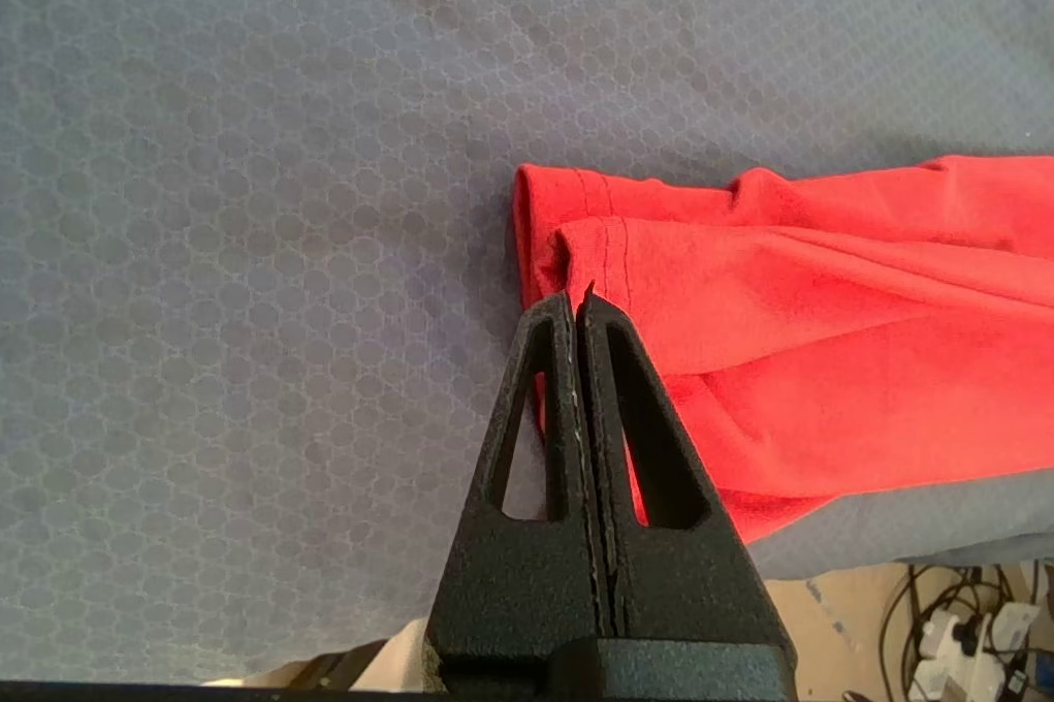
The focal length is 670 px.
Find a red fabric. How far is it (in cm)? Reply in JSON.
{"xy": [900, 378], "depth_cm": 26.4}
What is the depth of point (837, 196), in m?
0.237
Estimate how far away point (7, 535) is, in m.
0.157
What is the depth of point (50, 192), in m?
0.151
